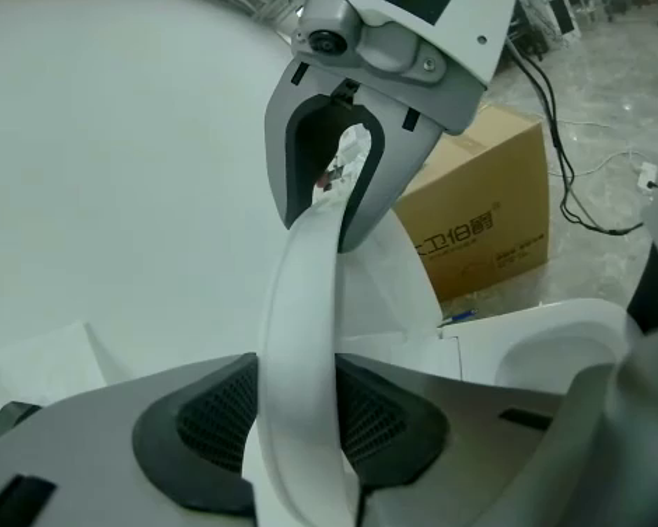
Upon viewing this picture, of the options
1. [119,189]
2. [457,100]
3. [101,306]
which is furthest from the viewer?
[119,189]

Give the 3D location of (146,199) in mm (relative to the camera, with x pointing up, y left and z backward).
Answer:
(120, 341, -299)

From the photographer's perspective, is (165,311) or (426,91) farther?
(165,311)

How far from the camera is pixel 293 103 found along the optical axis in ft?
0.345

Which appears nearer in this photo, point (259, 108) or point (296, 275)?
point (296, 275)

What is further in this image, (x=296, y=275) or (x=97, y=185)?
(x=97, y=185)

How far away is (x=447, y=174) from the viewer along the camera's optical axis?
0.576 metres

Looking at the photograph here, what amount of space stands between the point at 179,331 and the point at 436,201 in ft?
2.454

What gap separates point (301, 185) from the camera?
0.140 metres

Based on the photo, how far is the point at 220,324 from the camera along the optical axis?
0.358m

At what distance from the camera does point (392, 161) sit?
97 mm

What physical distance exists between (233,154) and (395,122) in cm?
60.6

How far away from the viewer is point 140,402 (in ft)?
0.121

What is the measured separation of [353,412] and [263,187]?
0.646 m

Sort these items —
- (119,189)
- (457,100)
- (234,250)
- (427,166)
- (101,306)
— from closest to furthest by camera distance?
(457,100) → (101,306) → (119,189) → (234,250) → (427,166)

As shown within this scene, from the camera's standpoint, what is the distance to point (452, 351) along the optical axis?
489mm

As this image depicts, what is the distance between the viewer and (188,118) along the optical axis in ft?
1.422

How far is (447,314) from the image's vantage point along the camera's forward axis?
974 mm

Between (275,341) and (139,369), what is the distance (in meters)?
0.306

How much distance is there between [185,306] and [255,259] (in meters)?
0.203

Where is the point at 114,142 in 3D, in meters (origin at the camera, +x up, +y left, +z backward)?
(0.245, 0.423, -0.254)

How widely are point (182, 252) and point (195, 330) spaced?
0.147m

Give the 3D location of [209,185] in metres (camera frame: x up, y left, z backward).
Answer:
(0.188, 0.284, -0.437)
